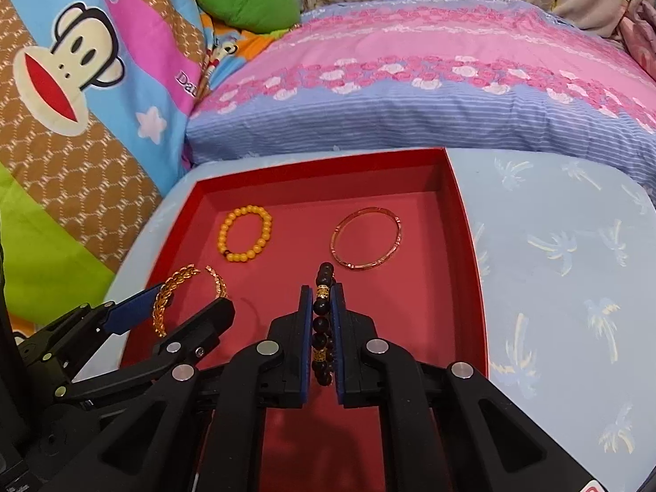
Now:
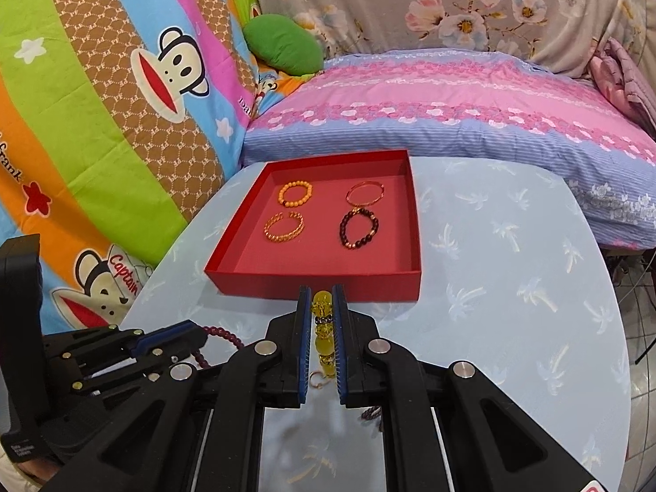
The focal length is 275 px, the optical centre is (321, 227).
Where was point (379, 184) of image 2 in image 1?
[391, 213]
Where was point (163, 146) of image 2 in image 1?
[62, 175]
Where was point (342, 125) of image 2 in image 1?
[321, 97]
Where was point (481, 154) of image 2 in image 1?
[544, 144]
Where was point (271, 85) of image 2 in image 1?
[228, 49]
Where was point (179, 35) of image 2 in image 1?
[81, 11]
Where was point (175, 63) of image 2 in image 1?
[74, 50]
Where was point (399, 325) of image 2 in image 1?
out of view
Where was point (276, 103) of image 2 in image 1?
[234, 71]
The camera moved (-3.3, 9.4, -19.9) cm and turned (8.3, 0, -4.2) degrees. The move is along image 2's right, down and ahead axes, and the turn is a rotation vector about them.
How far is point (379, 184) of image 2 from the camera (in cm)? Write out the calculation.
In image 1: (391, 213)
Lens distortion: small
Without the rotation = (391, 213) rotated by (-8.3, 0, 4.2) degrees = (391, 258)
Shift in y = 258 - 184 = 74 px
Pixels from centre = 258 - 227 = 31 px
Depth = (focal length × move down - pixels from centre × move ahead) / shift = (275 × 9.4 - 31 × (-19.9)) / 74 = (2585 - (-616.9)) / 74 = 3201.9 / 74 = 43.3 cm
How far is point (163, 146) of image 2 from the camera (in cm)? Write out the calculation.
In image 1: (62, 175)
Lens distortion: too large to triangulate
Depth by eye ≈ 43.2 cm
